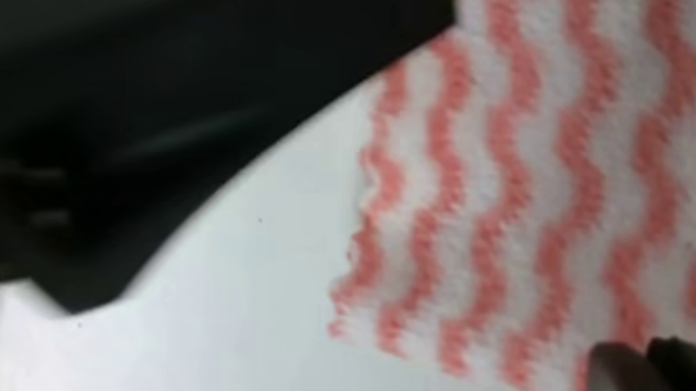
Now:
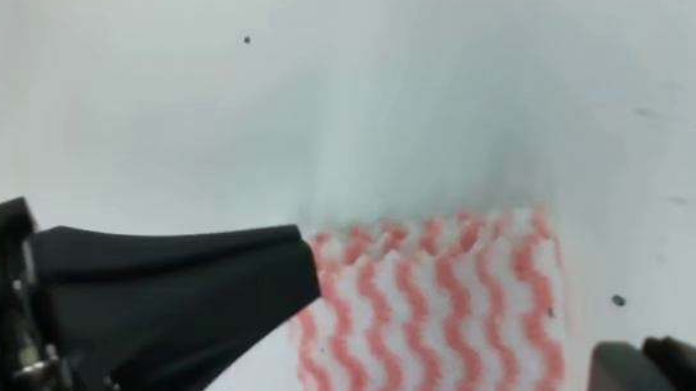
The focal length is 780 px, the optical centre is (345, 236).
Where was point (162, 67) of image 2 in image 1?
out of view
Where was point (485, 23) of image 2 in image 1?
out of view
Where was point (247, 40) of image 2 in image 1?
out of view
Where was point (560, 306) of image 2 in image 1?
out of view
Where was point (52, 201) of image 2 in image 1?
out of view
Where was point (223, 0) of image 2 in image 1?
out of view
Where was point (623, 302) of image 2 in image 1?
out of view
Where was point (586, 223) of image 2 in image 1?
out of view
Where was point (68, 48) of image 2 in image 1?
out of view
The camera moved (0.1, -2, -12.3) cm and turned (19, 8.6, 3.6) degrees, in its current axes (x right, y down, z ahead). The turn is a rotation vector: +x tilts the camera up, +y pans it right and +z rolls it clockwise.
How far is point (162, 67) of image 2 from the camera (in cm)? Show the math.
In image 1: out of view, so can't triangulate
Depth by eye ≈ 33.3 cm
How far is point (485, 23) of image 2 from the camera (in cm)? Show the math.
In image 1: out of view, so can't triangulate
Depth by eye ≈ 27.7 cm
